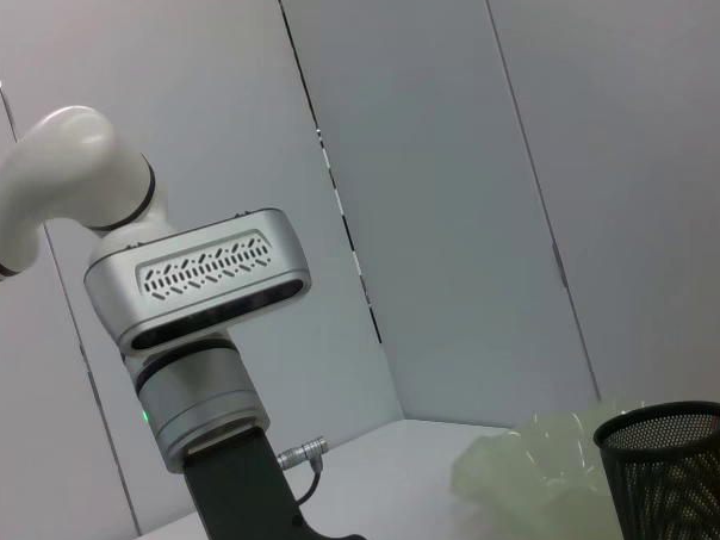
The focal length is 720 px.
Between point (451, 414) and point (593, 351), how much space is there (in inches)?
11.51

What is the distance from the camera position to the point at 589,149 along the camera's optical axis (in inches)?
26.61

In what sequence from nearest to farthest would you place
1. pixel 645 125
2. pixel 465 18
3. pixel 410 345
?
pixel 645 125, pixel 465 18, pixel 410 345

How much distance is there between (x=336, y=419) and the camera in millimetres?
1055

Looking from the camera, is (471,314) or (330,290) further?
(330,290)

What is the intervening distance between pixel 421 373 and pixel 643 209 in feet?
1.494

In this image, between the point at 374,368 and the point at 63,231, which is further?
the point at 374,368

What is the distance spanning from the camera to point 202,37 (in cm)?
101.0

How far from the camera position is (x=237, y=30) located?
3.392 ft

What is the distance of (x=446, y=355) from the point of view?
3.139 feet

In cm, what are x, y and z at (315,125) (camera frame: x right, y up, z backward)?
(-6.6, 21.3, -107.1)

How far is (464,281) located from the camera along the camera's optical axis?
880mm

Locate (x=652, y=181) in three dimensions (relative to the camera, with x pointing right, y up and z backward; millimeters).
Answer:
(254, 76, -629)

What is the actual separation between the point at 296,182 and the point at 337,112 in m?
0.119

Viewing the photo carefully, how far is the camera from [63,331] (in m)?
0.896

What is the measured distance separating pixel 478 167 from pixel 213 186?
0.385 m

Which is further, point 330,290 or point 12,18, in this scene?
point 330,290

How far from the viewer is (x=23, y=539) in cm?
85.4

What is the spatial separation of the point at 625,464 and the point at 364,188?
649 millimetres

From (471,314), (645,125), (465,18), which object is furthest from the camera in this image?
(471,314)

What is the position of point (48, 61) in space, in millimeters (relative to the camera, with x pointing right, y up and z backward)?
(-389, 261, -917)

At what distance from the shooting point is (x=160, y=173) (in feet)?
3.171

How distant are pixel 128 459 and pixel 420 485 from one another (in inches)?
15.11
